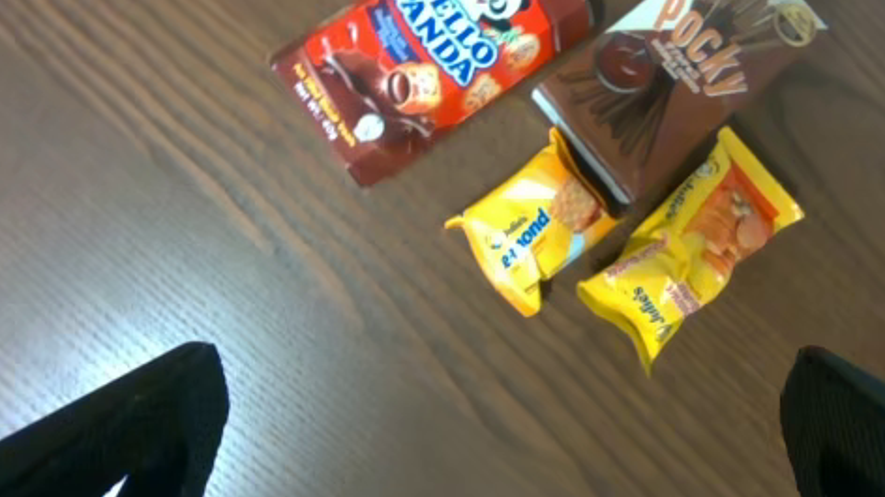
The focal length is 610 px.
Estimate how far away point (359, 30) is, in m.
0.279
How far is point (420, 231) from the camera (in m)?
0.313
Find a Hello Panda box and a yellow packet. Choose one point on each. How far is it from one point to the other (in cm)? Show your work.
Hello Panda box: pixel (417, 55), depth ≈ 28.2 cm
Yellow packet: pixel (730, 207), depth ≈ 30.7 cm
Difference across the image ≈ 17.0 cm
Depth difference = 30.7 − 28.2 = 2.5 cm
Distance = √(difference across the image² + depth difference²) = √(17.0² + 2.5²) = 17.2 cm
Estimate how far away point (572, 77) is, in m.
0.308
